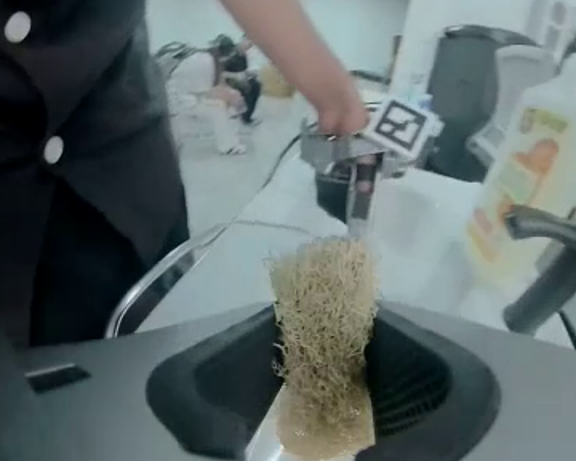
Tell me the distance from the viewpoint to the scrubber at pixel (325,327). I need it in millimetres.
87 mm

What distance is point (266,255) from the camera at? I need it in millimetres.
280 mm

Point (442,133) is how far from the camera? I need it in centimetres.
120.1 cm

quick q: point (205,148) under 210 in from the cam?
yep

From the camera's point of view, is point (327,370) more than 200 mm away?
nope

